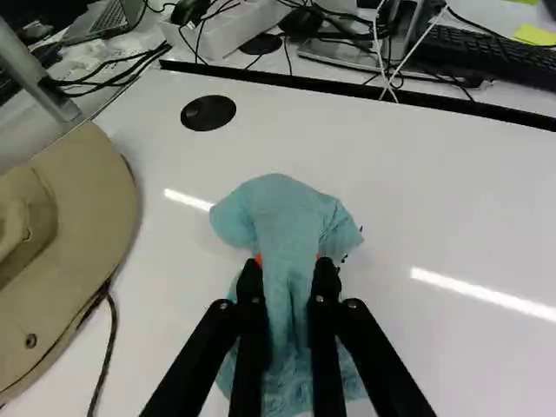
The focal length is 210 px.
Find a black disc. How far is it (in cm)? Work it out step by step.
Position in the image: (207, 113)
Edges: (181, 112), (234, 112)
Size in the image = 234 - 181 = 53 px
True size ≈ 8.6 cm
Depth = focal length · true size / size in the image = 210 · 8.6 / 53 = 34.1 cm
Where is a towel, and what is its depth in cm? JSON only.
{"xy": [274, 216], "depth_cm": 15.5}
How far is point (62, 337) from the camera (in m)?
0.172
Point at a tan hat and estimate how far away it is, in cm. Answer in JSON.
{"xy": [68, 203], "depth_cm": 21.1}
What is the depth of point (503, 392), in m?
0.149
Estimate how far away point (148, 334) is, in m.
0.178
